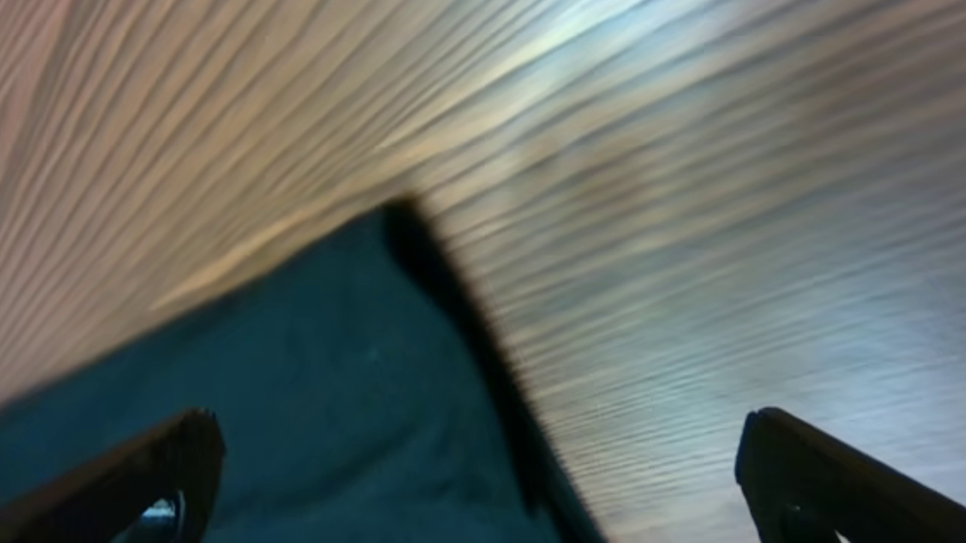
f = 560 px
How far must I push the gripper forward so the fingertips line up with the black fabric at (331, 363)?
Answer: 4.9 in
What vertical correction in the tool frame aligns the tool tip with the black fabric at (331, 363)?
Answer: 3.2 in down
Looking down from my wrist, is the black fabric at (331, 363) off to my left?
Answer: Yes
